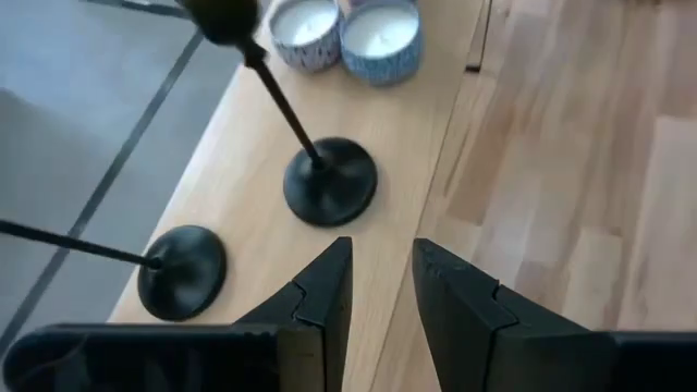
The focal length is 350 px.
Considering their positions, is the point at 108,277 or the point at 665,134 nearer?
the point at 665,134

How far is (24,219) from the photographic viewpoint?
1620 millimetres

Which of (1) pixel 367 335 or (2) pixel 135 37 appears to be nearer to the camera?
(1) pixel 367 335

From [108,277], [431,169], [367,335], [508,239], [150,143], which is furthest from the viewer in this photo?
[150,143]

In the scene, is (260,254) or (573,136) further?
(573,136)

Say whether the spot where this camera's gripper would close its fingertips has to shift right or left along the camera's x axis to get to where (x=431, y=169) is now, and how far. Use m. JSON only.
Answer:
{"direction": "right", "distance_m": 0.046}

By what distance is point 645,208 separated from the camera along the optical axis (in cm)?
33.7

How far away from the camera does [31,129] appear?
72.46 inches

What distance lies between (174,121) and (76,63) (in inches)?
34.16

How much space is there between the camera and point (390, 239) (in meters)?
0.231

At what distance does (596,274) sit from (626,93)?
20.7 cm

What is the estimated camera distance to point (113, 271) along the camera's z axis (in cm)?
142.5

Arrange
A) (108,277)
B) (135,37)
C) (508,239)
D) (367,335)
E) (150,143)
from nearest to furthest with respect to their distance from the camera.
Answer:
(367,335), (508,239), (108,277), (150,143), (135,37)

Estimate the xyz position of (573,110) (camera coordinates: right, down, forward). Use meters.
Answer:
(0.246, -0.098, 0.387)

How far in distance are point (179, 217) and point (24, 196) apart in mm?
2007

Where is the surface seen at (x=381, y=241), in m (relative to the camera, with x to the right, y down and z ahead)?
(0.020, 0.028, 0.232)

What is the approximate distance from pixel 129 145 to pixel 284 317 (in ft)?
6.312

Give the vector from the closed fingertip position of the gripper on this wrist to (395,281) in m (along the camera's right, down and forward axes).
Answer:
(0.018, 0.033, 0.111)

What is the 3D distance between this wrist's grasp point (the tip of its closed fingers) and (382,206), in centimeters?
13.3

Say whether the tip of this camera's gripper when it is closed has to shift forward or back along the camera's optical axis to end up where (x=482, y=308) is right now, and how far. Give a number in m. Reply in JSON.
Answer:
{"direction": "back", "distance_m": 0.046}

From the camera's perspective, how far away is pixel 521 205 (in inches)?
14.31

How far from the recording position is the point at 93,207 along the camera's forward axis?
5.142ft

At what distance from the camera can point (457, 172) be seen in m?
0.391

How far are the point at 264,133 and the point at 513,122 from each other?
28.1 cm

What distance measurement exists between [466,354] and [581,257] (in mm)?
332

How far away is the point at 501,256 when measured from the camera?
350 millimetres

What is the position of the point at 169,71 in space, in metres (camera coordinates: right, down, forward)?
(-0.925, -0.649, 1.783)
